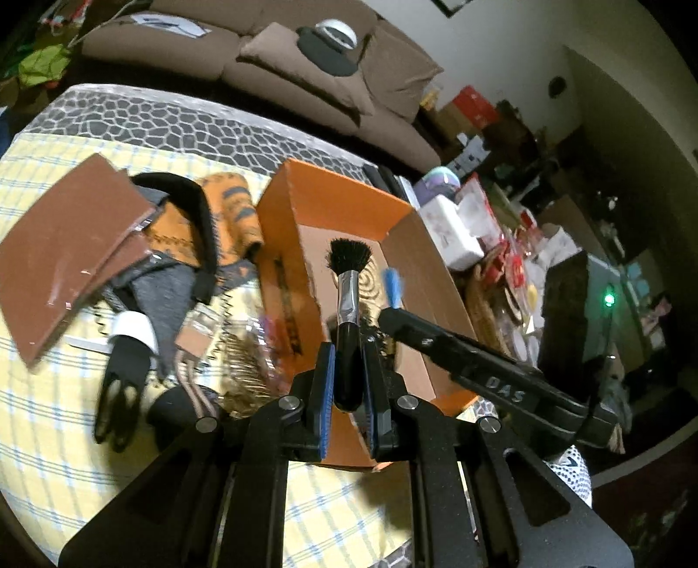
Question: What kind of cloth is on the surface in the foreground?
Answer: The surface is covered with a pale yellow cloth with a plaid pattern.

Question: How far away from the viewer does the black-and-white clip @ (127, 358) sit, in inches?
Answer: 5

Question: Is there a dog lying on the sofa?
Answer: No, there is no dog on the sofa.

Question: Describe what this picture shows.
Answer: A gripper holds a black-bristled brush above an open orange box, with assorted items on a cloth beside it and a brown sofa in the background.

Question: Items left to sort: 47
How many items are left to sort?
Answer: There are 47 items left to sort.

